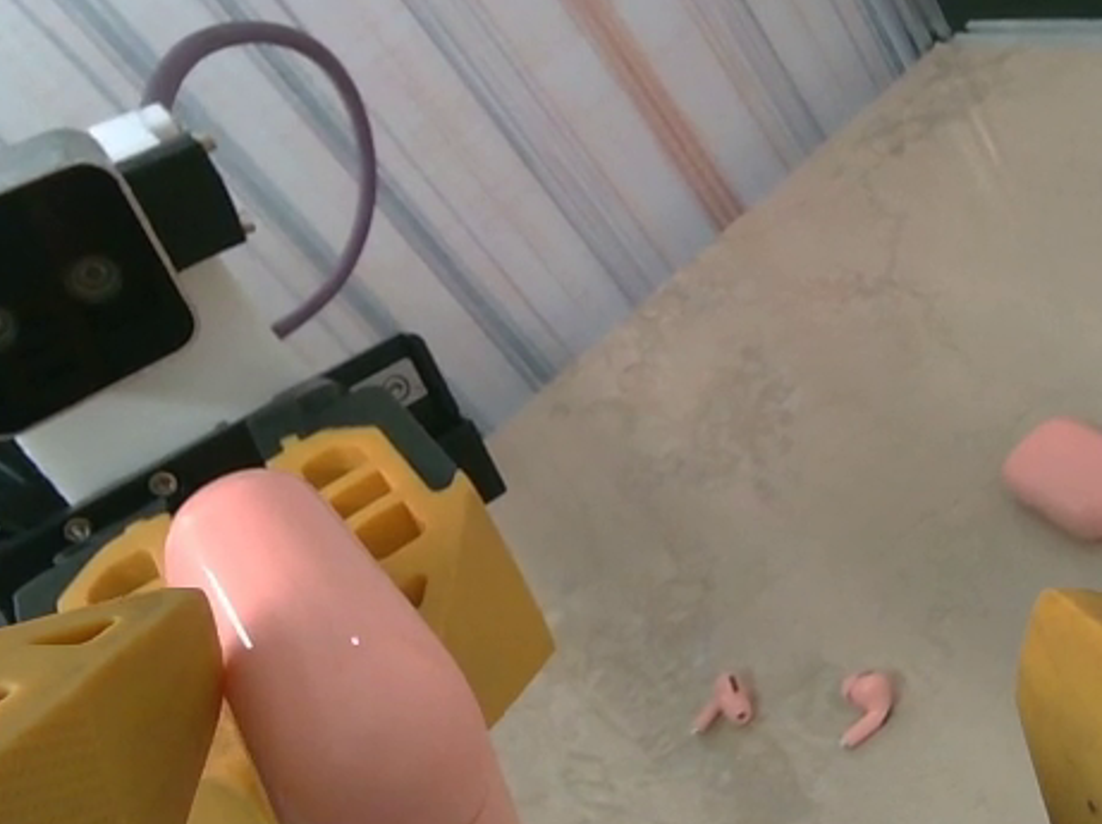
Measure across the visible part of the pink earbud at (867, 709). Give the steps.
Actual span ≈ 2.5 cm
Edges: (867, 672), (867, 736)
Apparent span = 736 − 672 = 64 px
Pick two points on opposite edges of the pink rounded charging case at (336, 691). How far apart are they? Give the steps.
Actual span ≈ 2.1 cm
Edges: (242, 734), (441, 644)
Apparent span = √((441 − 242)² + (734 − 644)²) = 218 px
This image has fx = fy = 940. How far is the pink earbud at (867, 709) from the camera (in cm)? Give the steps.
Distance = focal length × actual span ÷ apparent span = 940 × 2.5 ÷ 64 = 36.7 cm
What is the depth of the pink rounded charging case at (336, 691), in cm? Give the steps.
Distance = focal length × actual span ÷ apparent span = 940 × 2.1 ÷ 218 = 9.1 cm
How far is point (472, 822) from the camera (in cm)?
9.2
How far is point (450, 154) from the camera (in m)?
0.76
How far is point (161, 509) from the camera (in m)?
0.18
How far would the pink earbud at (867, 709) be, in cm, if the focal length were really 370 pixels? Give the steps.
Distance = focal length × actual span ÷ apparent span = 370 × 2.5 ÷ 64 = 14.5 cm
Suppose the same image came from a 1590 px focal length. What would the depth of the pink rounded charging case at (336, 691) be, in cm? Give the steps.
Distance = focal length × actual span ÷ apparent span = 1590 × 2.1 ÷ 218 = 15.3 cm
